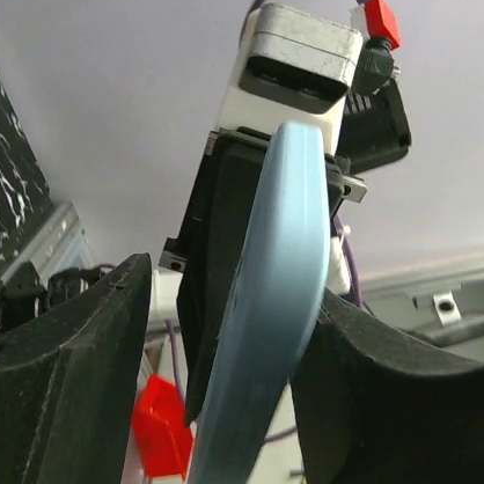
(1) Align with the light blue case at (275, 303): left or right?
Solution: Right for the light blue case at (275, 303).
